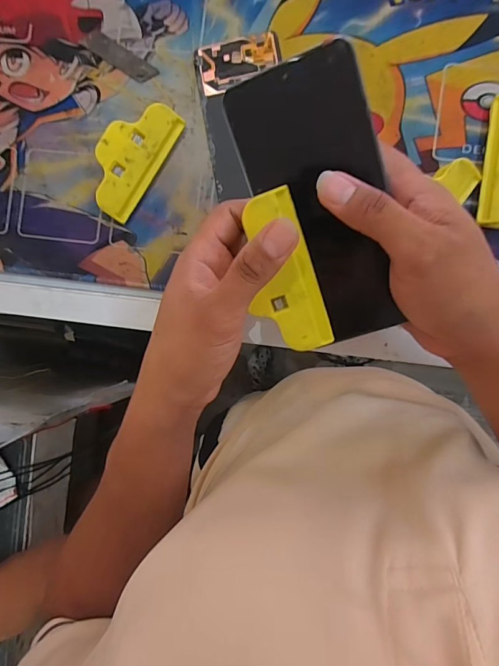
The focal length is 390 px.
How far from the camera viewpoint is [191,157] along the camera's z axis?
0.328 metres

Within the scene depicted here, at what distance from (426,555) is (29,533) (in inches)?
26.98

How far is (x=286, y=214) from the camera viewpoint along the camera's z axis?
22.7 centimetres

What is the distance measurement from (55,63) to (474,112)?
353mm

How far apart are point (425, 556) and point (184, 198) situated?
0.974ft

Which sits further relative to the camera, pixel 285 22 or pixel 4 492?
pixel 4 492

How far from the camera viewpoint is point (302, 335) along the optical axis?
0.810ft

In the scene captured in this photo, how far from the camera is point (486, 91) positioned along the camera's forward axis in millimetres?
305

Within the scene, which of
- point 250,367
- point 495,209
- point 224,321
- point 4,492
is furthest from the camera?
point 250,367

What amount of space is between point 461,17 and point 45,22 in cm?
34.4

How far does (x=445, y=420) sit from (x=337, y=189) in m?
0.200

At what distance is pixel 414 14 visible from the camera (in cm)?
31.0

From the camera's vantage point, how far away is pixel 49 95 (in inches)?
13.31

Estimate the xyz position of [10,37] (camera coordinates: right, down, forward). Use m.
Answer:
(-0.209, -0.258, 0.339)

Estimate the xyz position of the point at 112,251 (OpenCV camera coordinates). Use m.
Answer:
(-0.118, -0.071, 0.335)

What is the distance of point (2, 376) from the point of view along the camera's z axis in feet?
3.116

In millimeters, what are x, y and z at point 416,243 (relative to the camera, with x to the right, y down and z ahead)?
(81, -44, 189)

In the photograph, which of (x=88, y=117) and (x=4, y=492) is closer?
(x=88, y=117)

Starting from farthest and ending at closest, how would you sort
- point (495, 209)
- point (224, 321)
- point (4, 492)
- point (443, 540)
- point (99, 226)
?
point (4, 492), point (99, 226), point (495, 209), point (224, 321), point (443, 540)

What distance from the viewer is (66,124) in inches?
13.26

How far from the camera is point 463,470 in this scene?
0.230 metres

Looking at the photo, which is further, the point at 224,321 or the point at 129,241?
the point at 129,241

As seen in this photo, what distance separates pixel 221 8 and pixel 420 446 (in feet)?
1.241
